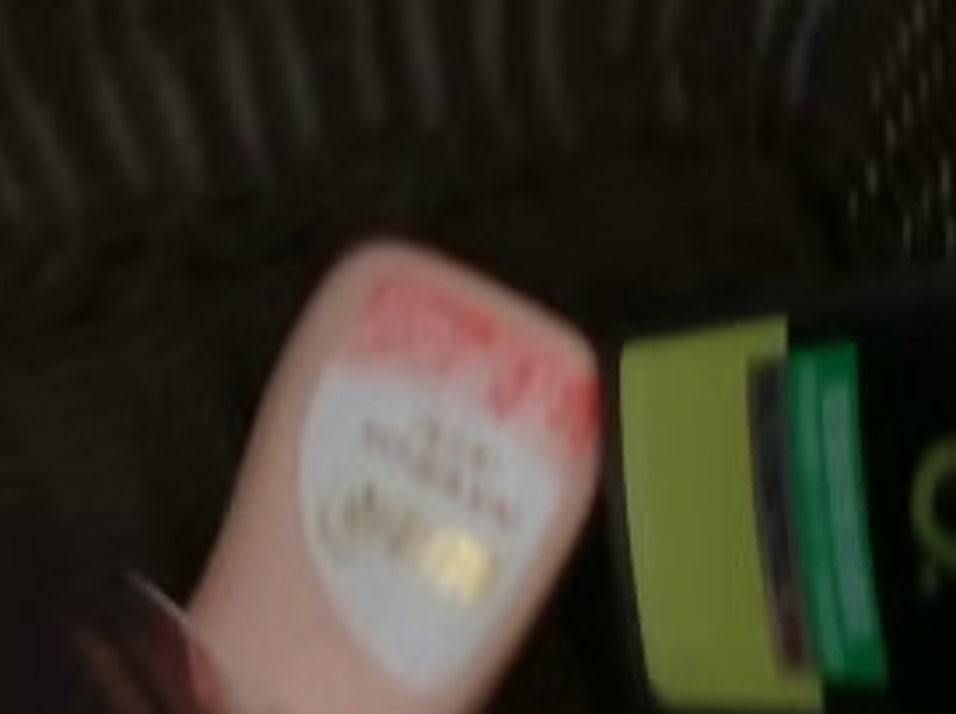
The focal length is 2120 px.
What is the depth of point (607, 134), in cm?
38.4
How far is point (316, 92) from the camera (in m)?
0.383
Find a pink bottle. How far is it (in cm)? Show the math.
Location: (421, 456)
Endpoints: (233, 509), (512, 649)
Size in pixels = √((512 - 233)² + (649 - 509)²) = 312 px
Actual size ≈ 4.7 cm
Distance from the camera = focal length · actual size / size in pixels = 2120 · 4.7 / 312 = 31.9 cm
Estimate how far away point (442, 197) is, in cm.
38.3
